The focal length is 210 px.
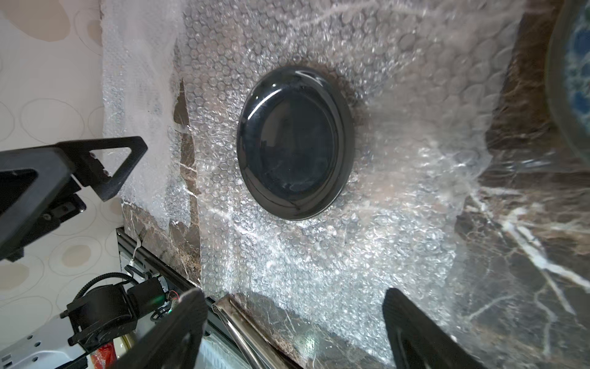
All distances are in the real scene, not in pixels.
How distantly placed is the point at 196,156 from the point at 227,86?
4.98 inches

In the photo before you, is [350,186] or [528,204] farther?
[350,186]

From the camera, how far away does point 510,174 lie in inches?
5.59

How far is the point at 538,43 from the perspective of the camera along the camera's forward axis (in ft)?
0.420

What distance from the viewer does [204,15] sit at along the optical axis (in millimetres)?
293

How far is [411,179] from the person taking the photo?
0.176 meters

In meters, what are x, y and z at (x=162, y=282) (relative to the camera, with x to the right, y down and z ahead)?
(-0.296, 0.209, 0.465)

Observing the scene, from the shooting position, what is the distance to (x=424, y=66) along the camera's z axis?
0.161 metres

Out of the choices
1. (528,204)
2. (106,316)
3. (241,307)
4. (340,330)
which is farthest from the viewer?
(106,316)

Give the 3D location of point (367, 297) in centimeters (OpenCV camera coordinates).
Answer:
(7.5, 10.9, 21.2)

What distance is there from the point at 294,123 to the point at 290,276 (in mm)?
178

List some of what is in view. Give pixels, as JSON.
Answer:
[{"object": "pale plate", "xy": [572, 64]}]

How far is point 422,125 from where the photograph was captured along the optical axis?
167mm

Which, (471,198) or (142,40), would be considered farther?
(142,40)

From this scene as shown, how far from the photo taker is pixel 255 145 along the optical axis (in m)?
0.259

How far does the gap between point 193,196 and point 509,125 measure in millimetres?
402

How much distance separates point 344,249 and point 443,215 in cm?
9.4

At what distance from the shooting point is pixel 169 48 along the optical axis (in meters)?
0.339
